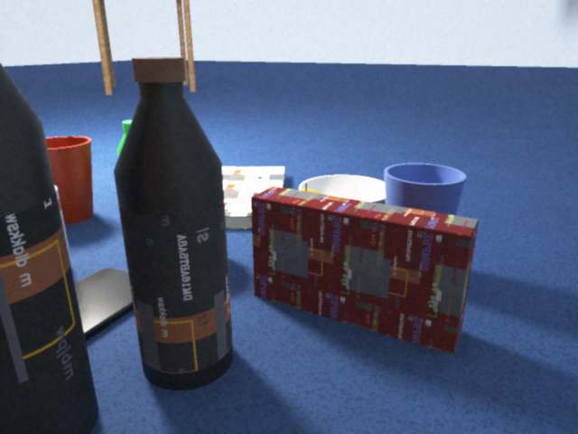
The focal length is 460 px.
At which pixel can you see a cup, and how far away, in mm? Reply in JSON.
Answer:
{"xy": [72, 176], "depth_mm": 579}

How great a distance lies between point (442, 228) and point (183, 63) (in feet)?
0.676

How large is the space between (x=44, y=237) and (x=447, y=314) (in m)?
0.272

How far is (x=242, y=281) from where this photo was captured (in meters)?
0.456

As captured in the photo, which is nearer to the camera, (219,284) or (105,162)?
(219,284)

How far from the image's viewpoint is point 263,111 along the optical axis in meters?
1.557

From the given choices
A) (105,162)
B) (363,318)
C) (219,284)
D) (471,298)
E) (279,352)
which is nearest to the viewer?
(219,284)

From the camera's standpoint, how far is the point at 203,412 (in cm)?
29.5

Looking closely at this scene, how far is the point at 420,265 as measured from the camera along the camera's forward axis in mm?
337

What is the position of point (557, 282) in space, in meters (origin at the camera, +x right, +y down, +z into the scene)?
(0.267, 0.065, 0.452)

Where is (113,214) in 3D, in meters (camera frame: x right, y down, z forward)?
(-0.245, -0.003, 0.635)

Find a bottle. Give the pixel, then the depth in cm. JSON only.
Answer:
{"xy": [174, 233], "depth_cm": 27.3}

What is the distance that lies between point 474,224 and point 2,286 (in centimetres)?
29.6

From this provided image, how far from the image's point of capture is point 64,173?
0.572m

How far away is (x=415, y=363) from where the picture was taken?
1.116 ft

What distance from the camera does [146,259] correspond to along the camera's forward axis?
280 mm

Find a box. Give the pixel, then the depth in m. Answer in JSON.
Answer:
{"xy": [365, 263], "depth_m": 0.360}

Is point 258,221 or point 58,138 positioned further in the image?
point 58,138

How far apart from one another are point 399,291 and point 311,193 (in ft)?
0.369

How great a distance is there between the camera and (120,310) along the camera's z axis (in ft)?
1.295
